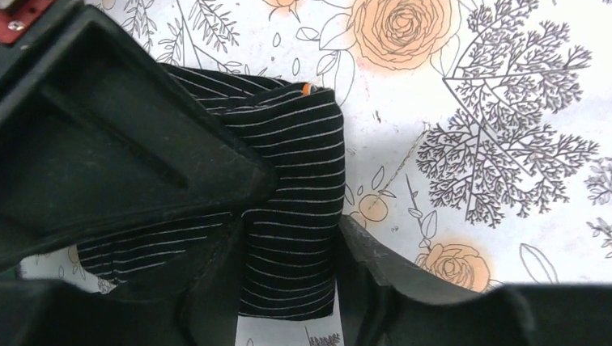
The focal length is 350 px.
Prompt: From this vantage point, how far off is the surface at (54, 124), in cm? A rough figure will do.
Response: 9 cm

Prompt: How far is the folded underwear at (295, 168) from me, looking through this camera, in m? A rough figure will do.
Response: 0.13 m

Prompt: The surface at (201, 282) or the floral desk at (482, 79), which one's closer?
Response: The surface at (201, 282)

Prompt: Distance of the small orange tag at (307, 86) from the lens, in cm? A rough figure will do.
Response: 13 cm

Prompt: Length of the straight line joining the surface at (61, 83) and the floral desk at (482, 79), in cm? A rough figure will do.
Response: 14 cm

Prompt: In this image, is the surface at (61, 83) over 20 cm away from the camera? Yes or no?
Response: No

